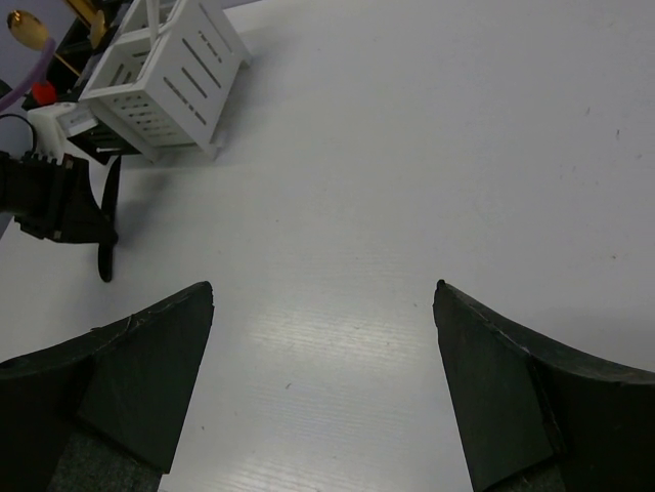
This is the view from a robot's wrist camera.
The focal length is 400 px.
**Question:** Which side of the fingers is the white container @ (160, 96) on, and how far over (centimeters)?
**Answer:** Just about 19.3 cm to the left.

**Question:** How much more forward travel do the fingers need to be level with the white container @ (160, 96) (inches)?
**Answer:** 12.9 in or so.

